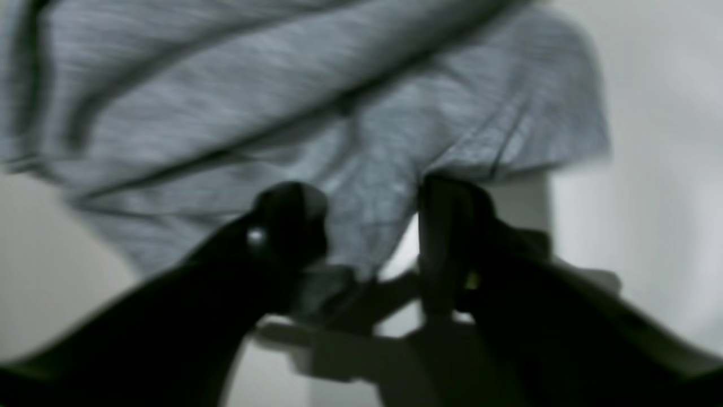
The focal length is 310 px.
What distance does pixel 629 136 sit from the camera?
102 millimetres

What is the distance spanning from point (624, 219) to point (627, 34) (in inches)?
2.43

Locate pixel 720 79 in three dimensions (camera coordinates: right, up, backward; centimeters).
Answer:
(11.0, 4.0, -9.3)

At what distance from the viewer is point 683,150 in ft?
0.32

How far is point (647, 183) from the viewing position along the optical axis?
0.332 feet

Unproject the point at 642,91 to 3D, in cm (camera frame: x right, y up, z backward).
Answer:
(9.0, 3.8, -10.0)

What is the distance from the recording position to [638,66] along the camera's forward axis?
0.326 feet

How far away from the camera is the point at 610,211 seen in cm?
10.5

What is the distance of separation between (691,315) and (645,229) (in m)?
0.03

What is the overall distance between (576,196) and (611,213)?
0.01 m

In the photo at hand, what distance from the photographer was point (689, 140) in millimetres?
96

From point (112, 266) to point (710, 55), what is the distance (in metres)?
0.27

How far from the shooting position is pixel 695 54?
9.4 cm

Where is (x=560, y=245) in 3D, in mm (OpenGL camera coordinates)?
(71, -14, -113)

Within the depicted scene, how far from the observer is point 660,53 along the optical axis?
0.10 meters

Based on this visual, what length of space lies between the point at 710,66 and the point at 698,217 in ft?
0.16

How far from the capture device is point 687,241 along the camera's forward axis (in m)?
0.10
